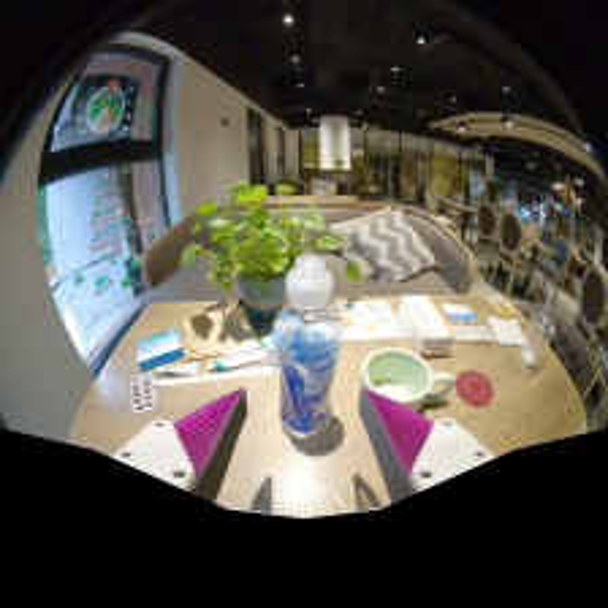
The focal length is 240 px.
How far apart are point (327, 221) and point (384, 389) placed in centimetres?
124.4

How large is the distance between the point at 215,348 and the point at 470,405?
49.1 centimetres

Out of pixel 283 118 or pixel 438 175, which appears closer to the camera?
pixel 283 118

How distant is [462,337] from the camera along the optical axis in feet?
1.49

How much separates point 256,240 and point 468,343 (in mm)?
506

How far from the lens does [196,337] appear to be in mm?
442

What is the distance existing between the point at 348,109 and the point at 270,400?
5.51 meters

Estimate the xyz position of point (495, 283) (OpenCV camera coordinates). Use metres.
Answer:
(2.441, -0.245, 2.295)

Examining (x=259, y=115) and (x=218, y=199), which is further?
(x=259, y=115)

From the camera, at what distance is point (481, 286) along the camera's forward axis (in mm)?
2224

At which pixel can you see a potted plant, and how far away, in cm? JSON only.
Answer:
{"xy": [259, 253], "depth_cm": 42.7}

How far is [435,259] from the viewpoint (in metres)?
1.26

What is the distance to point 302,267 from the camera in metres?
0.20

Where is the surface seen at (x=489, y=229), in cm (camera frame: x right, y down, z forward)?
(230.0, -91.5, 215.7)

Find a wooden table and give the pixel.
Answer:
(503,413)

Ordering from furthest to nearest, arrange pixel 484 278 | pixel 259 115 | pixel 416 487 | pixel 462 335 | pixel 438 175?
pixel 438 175 > pixel 259 115 > pixel 484 278 > pixel 462 335 > pixel 416 487

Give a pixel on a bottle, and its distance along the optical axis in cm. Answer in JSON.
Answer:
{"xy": [308, 348], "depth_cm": 20.7}

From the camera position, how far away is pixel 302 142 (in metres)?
5.04

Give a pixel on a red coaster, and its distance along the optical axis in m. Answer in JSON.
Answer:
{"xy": [476, 389], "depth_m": 0.329}

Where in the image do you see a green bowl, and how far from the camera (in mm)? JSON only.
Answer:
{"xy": [400, 375], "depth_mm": 345}

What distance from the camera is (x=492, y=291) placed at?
2.11 m

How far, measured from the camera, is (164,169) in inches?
52.19
